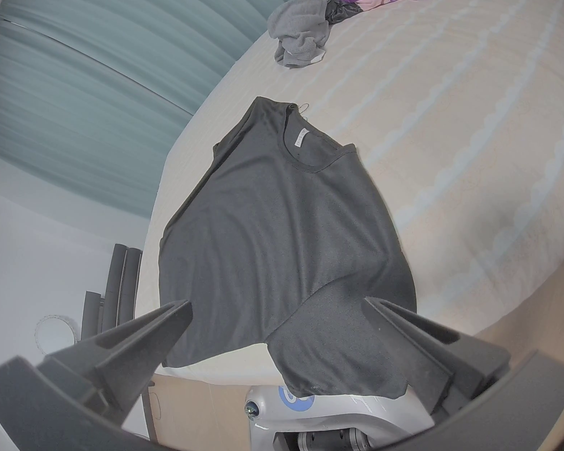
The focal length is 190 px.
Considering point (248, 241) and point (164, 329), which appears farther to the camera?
point (248, 241)

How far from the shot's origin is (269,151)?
1.034 ft

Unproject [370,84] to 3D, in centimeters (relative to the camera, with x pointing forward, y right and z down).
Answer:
(21.6, 13.4, -20.3)

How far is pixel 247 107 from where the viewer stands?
0.47m

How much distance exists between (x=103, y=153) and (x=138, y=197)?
29.18 inches

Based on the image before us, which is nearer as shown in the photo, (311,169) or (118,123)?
(311,169)

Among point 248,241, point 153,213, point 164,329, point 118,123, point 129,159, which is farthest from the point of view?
point 129,159

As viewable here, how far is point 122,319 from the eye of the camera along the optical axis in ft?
4.67

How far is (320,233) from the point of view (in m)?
0.21

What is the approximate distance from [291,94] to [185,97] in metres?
1.42

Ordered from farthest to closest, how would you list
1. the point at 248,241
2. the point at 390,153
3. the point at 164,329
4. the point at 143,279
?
the point at 143,279, the point at 248,241, the point at 390,153, the point at 164,329

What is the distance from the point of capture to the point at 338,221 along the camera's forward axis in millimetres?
199

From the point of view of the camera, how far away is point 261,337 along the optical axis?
8.49 inches

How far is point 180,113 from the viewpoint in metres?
1.30

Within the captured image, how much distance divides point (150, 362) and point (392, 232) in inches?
7.39

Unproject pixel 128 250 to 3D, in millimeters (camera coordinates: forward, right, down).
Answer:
(1872, -1865, 335)

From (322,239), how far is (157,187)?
7.744ft

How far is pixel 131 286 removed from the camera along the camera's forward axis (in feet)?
5.47

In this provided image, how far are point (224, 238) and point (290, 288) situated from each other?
6.92 inches

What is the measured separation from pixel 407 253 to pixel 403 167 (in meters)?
0.09

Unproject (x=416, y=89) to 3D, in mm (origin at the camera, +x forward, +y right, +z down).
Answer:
(168, 172, -165)

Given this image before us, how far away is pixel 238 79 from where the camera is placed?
67.2 cm

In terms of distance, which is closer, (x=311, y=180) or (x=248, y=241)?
(x=311, y=180)
